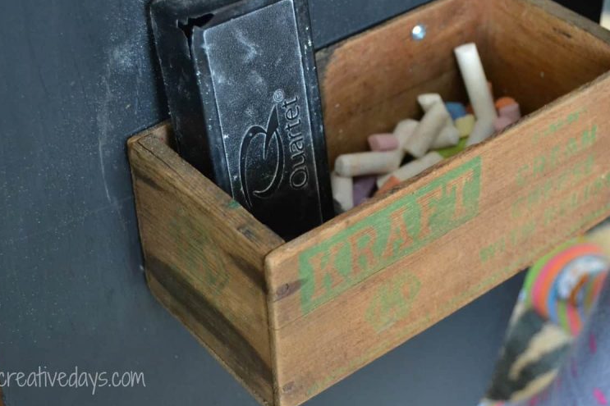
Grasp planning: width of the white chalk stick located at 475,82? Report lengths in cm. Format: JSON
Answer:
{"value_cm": 1}
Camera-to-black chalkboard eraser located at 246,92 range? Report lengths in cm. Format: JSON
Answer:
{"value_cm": 69}
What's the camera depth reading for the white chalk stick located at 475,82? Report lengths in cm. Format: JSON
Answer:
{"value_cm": 81}
